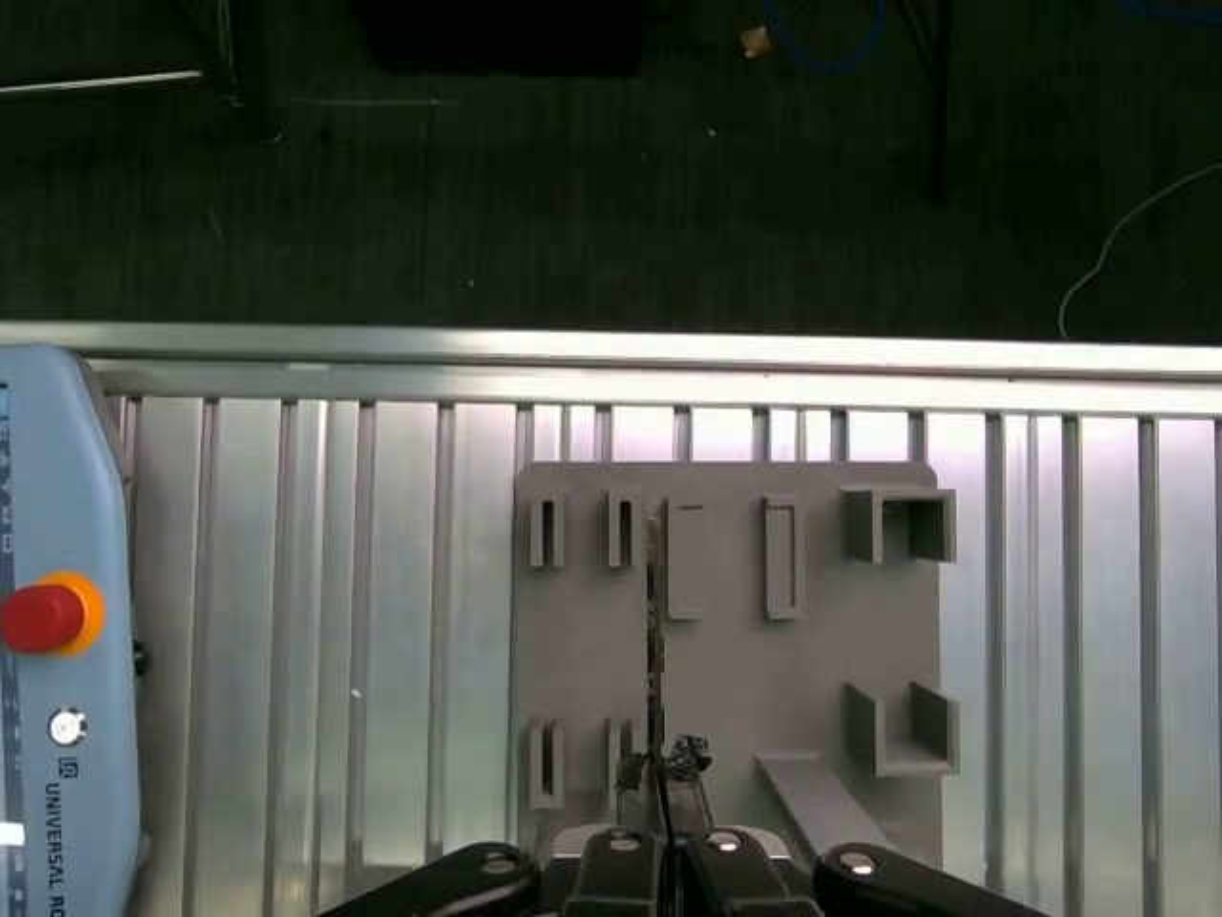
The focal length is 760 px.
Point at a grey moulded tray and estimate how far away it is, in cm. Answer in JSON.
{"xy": [799, 577], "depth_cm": 35.7}
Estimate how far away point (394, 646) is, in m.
0.373
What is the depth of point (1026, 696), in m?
0.373
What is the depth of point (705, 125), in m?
1.195
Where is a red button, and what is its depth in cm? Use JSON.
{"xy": [41, 616], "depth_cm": 31.1}
